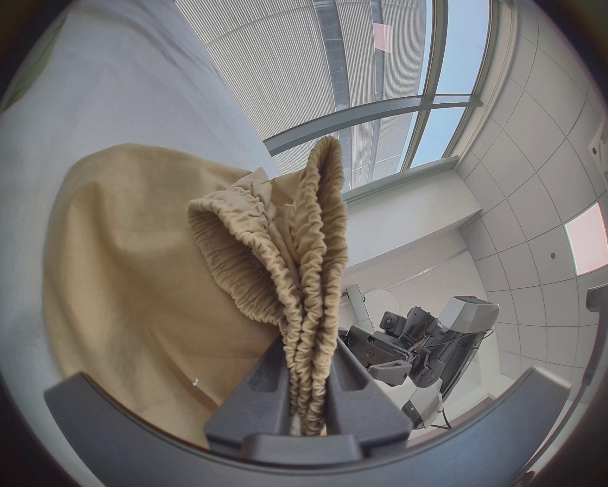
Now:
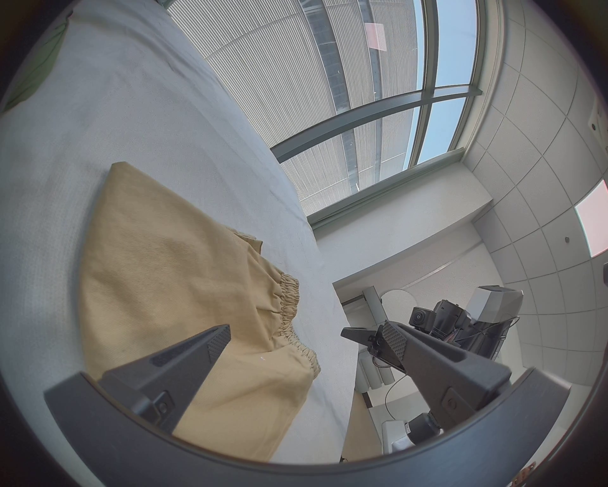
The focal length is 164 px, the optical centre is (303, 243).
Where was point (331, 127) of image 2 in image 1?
[329, 123]
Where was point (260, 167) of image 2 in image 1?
[251, 158]
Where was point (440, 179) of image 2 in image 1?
[431, 185]
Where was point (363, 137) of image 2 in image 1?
[360, 136]
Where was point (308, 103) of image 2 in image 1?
[308, 97]
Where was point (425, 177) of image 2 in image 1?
[417, 181]
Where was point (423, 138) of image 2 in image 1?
[418, 142]
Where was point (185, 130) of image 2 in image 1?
[176, 120]
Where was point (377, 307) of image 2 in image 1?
[359, 305]
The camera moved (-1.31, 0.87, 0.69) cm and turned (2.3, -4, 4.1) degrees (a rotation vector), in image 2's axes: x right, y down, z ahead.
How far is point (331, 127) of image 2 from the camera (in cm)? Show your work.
In image 1: (329, 123)
Lens distortion: too large to triangulate
Depth ≈ 113.9 cm
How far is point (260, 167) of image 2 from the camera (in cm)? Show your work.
In image 1: (251, 158)
Lens distortion: too large to triangulate
Depth ≈ 59.7 cm
